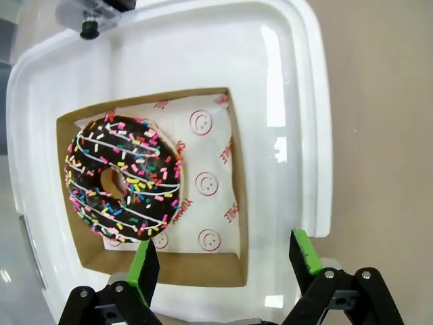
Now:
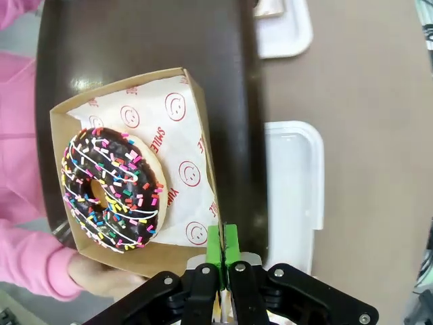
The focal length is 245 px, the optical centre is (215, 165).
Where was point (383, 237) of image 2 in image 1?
out of view
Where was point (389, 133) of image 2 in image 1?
out of view
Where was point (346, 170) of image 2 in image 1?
[375, 95]
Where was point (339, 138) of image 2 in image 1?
[352, 27]
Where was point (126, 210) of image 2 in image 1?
moved
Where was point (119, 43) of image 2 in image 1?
out of view
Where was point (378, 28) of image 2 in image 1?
out of view
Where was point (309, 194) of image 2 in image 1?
[295, 146]
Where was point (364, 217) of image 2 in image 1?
[412, 204]
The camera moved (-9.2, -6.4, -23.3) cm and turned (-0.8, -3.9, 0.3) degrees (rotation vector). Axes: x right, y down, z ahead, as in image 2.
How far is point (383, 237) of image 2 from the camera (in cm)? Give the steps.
Same point in image 1: out of view, so can't triangulate
Depth by eye ≈ 36.9 cm
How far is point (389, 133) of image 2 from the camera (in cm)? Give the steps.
Same point in image 1: out of view, so can't triangulate
Depth by eye ≈ 34.5 cm
